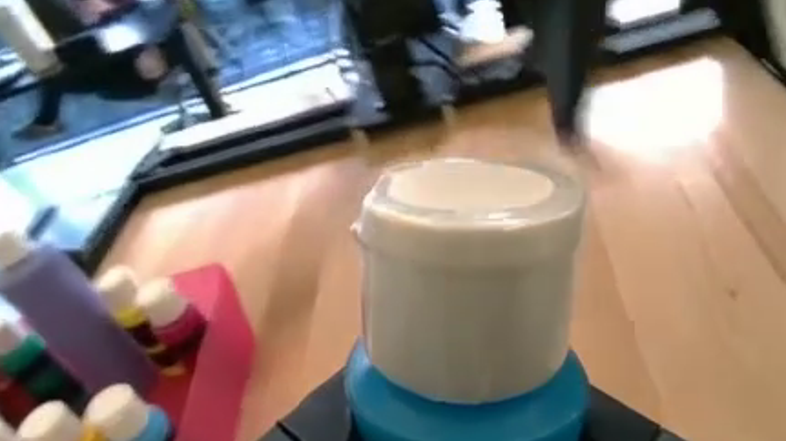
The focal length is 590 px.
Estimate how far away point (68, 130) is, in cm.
360.6
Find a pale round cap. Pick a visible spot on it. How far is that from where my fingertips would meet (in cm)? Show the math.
Where the fingertips would meet: pixel (446, 379), depth ≈ 11.0 cm
Pale round cap: pixel (117, 409), depth ≈ 31.9 cm
Ahead = object depth - fingertip depth = 31.9 - 11.0 = 20.9 cm
Right of the fingertips ≈ -15.9 cm
Down from the fingertips ≈ 5.3 cm
Distance = √(ahead² + right² + down²) = √(20.9² + (-15.9)² + 5.3²) = 26.8 cm
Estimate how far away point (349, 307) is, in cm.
48.2
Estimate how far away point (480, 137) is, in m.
0.62
